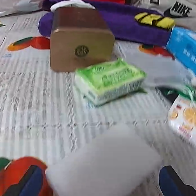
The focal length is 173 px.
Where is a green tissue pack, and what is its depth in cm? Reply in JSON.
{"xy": [109, 78], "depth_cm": 18.0}
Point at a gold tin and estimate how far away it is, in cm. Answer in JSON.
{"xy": [81, 45], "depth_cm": 19.7}
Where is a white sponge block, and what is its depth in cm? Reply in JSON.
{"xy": [104, 168], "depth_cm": 11.7}
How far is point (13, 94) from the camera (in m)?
0.180
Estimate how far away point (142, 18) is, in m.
0.395
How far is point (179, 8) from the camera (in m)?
0.455
